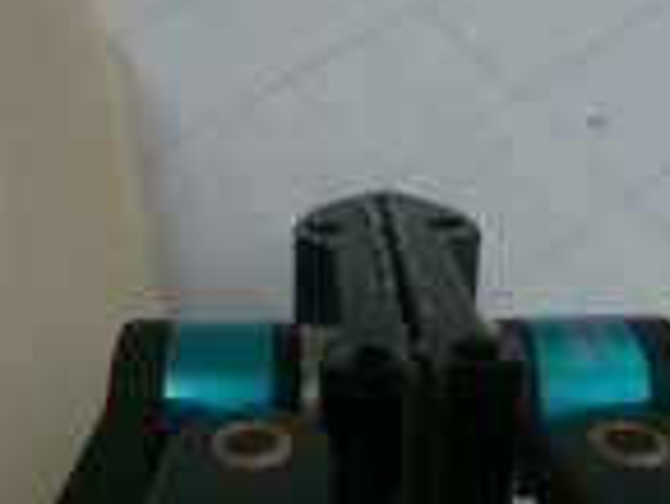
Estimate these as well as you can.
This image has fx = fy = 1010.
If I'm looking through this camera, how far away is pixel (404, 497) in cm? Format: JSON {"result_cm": 7.5}
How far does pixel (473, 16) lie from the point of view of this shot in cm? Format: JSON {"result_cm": 13.8}
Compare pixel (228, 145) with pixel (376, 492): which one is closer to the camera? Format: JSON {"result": "pixel (376, 492)"}
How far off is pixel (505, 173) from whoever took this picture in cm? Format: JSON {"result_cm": 12.6}
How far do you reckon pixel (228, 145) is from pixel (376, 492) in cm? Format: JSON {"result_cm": 6.0}
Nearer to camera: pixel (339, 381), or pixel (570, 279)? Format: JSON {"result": "pixel (339, 381)"}
